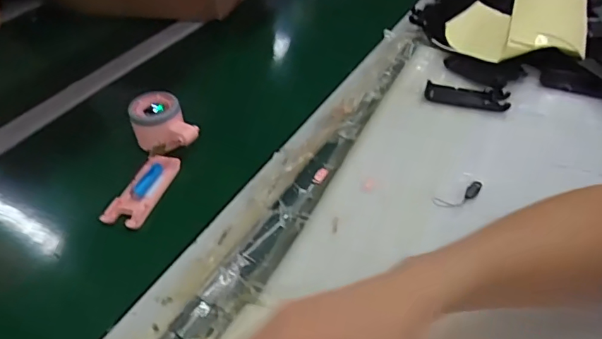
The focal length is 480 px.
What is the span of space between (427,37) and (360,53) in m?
0.128

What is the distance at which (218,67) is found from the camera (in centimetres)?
80.9

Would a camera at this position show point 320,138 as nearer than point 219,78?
Yes

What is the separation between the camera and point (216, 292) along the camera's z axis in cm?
41.8

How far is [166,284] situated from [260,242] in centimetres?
9.3

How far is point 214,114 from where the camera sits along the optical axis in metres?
0.778

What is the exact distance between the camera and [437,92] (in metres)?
0.634

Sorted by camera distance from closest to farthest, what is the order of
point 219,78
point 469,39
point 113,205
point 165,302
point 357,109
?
point 165,302, point 113,205, point 357,109, point 469,39, point 219,78

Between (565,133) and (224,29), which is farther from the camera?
(224,29)

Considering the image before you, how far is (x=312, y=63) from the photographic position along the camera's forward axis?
844 mm

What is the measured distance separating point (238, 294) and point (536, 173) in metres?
0.340

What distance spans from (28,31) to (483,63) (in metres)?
0.762

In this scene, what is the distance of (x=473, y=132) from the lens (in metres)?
0.575

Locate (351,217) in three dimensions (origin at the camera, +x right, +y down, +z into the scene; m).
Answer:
(0.050, 0.047, 0.480)

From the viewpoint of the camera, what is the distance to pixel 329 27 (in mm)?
817

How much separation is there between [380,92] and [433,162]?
14.4 cm

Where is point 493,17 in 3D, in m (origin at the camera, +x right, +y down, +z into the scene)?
(0.282, -0.222, 0.713)

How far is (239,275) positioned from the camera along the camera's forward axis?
0.431 meters

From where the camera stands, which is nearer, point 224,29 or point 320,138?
point 320,138

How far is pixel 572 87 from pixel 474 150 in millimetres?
196

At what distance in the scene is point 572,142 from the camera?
560mm

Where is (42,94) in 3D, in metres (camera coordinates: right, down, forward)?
(-0.435, -0.127, 0.811)

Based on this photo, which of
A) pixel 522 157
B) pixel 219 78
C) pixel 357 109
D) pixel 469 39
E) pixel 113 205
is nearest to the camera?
pixel 113 205
